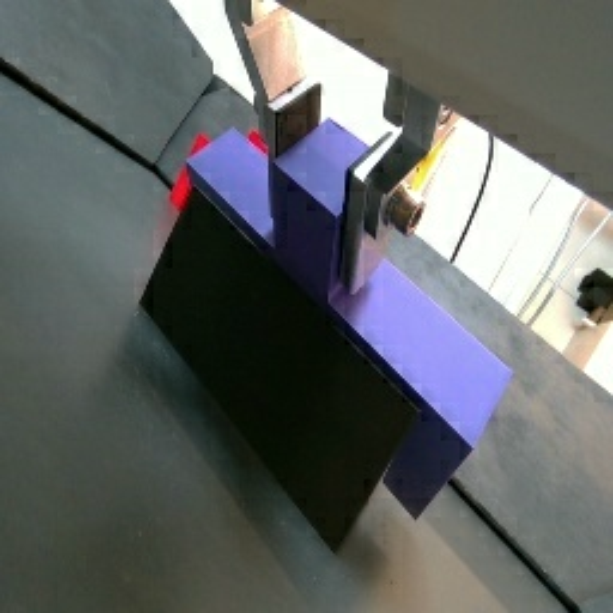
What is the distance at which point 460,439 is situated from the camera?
0.402 ft

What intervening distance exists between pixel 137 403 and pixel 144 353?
0.029m

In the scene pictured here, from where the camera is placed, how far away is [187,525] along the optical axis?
9.5cm

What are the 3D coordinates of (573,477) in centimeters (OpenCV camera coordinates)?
(25.1, 11.6, 34.0)

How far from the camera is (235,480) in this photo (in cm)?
12.3

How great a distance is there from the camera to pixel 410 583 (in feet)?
0.496

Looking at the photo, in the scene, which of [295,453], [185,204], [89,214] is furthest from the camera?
[89,214]

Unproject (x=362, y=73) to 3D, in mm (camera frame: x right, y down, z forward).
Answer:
(227, -633, 1331)

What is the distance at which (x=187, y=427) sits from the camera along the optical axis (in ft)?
0.418

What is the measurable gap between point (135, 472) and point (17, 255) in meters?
0.083

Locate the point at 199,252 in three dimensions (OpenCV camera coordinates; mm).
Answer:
(-43, -19, 164)

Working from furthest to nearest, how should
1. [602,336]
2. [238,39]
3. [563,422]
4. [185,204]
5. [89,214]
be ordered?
[602,336], [563,422], [89,214], [185,204], [238,39]

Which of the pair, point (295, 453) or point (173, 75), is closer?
point (295, 453)

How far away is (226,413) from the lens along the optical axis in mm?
152

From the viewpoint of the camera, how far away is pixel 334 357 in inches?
5.44

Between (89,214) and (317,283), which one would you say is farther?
(89,214)

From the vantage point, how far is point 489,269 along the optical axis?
4.312 ft

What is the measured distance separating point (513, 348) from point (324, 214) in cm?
36.9

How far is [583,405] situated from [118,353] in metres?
0.438

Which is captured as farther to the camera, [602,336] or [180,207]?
[602,336]

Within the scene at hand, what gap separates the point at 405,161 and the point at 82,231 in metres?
0.162

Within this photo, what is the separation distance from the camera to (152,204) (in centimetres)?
34.3

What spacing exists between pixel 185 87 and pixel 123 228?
1.260ft
